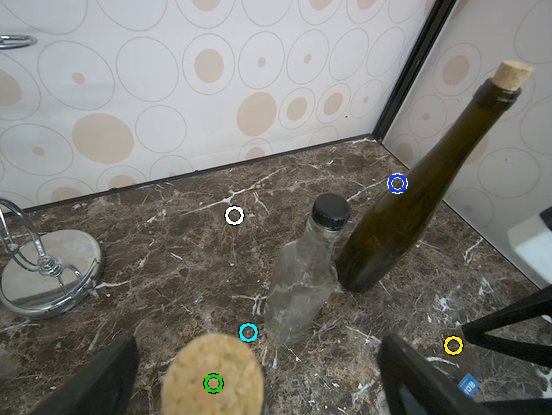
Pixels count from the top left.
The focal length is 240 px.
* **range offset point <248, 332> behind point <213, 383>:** 323 millimeters
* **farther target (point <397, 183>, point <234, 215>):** Point <234, 215>
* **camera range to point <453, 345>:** 417 millimeters
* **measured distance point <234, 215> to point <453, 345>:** 431 millimeters
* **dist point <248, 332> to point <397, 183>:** 294 millimeters
